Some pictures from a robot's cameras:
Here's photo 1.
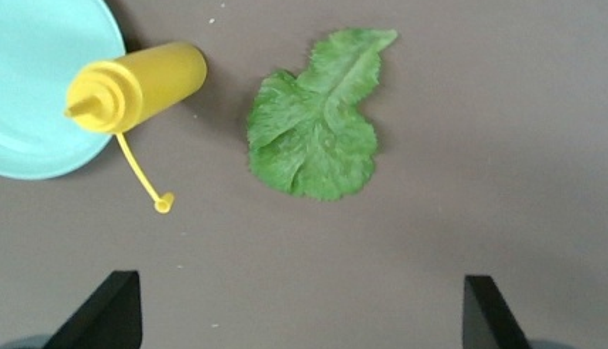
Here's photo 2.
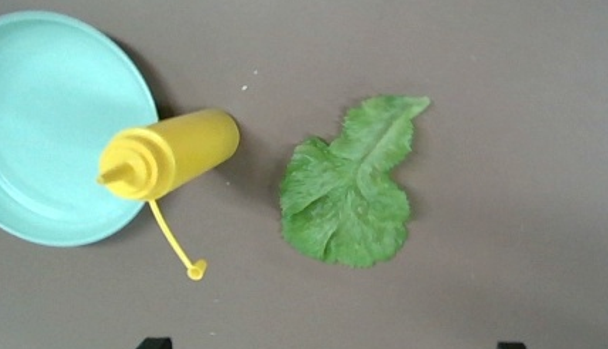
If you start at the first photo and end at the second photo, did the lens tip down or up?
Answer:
Up
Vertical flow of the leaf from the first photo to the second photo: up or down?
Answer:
Down
